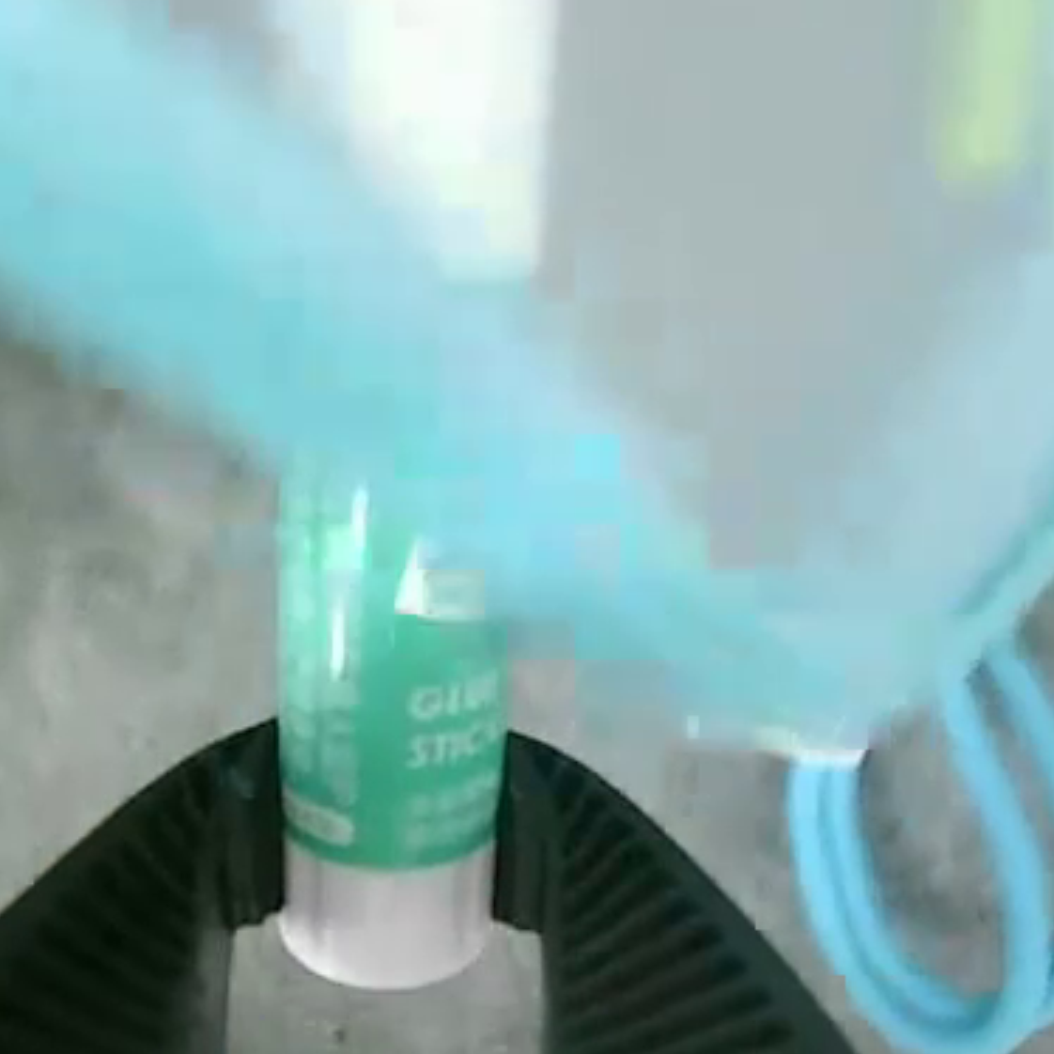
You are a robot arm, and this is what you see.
(1) Quick check: width of the glue stick?
Solution: Roughly 21 mm.
